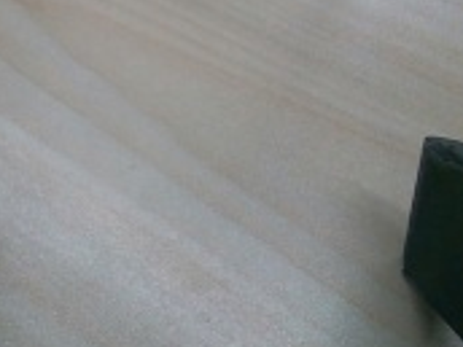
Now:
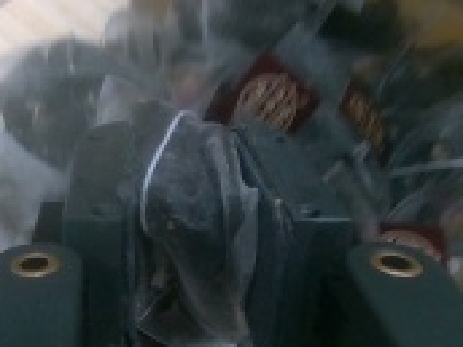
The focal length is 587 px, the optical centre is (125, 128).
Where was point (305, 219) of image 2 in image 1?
on the gripper
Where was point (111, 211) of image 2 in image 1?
moved
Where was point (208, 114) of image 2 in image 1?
out of view
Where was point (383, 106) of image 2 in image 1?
out of view
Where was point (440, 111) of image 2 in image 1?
out of view
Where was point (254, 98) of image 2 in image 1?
out of view
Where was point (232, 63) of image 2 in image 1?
out of view
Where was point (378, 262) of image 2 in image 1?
on the gripper
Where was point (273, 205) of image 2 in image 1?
on the gripper
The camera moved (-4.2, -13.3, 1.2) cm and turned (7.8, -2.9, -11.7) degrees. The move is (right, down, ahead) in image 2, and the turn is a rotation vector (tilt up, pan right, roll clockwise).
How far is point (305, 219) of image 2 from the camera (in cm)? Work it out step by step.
Same point in image 1: it moves with the camera, so can't triangulate
Estimated depth ~ 7.4 cm
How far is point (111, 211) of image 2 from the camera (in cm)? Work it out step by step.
Same point in image 1: it moved, so can't triangulate
Estimated depth ~ 7.8 cm
